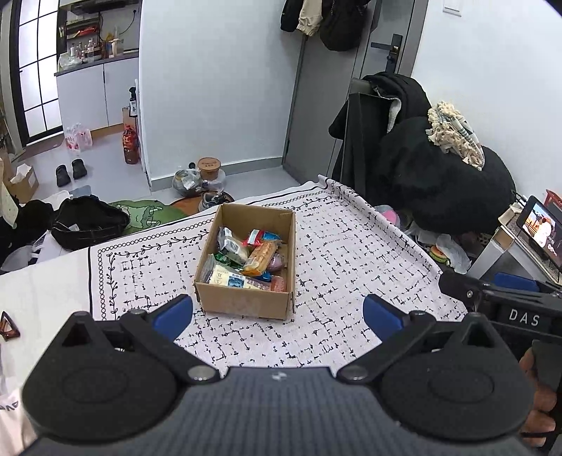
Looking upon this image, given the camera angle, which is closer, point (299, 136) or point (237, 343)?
point (237, 343)

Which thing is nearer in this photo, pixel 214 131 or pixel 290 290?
pixel 290 290

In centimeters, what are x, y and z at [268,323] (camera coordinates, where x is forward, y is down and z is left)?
(43.7, 15.7, 1.9)

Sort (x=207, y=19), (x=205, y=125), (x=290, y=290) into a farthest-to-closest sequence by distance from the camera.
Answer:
(x=205, y=125), (x=207, y=19), (x=290, y=290)

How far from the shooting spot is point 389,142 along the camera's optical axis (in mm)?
631

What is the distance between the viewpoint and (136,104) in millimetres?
1249

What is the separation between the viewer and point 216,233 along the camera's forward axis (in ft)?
1.615

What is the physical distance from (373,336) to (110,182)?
171.5 centimetres

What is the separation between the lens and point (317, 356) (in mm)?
396

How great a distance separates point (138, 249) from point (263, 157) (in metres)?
1.342

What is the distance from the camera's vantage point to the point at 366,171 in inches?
25.31

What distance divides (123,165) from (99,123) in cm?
84.1

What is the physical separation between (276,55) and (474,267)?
1.427m

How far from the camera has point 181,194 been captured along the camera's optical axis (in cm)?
138.7

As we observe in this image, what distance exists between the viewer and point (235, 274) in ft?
1.386

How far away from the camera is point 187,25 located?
91.5 cm

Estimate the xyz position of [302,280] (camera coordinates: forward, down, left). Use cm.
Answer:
(51.6, 9.2, -4.8)

